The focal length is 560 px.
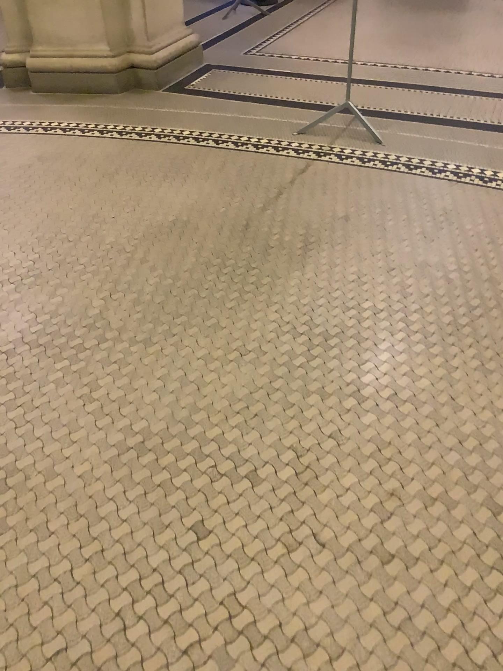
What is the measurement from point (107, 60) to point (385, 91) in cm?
196

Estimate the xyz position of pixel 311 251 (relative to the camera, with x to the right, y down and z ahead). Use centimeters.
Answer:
(26, -32, 235)

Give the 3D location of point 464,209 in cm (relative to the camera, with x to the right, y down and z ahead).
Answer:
(100, -56, 260)

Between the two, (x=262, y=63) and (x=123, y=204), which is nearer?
(x=123, y=204)

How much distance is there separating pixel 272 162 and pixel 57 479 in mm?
2131

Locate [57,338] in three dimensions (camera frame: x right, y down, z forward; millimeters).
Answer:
(-680, 35, 1959)

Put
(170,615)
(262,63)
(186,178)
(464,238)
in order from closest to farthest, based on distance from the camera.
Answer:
(170,615)
(464,238)
(186,178)
(262,63)

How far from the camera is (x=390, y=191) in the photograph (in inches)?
109

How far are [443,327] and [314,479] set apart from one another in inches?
31.2

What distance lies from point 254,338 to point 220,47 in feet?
13.0

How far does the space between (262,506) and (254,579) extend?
7.6 inches

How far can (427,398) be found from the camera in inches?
66.9

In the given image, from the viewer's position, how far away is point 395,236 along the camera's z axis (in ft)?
7.97

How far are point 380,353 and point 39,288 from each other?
1339 mm

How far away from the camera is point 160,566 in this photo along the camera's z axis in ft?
4.30

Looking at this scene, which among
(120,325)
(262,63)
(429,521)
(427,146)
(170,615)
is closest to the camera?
(170,615)

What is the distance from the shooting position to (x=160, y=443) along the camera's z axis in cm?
159

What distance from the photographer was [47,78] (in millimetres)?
4070

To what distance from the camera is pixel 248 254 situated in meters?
2.34

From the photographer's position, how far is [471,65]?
14.0ft

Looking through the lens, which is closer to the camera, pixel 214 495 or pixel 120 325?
pixel 214 495

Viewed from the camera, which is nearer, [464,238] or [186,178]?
[464,238]

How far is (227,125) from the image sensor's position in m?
3.50
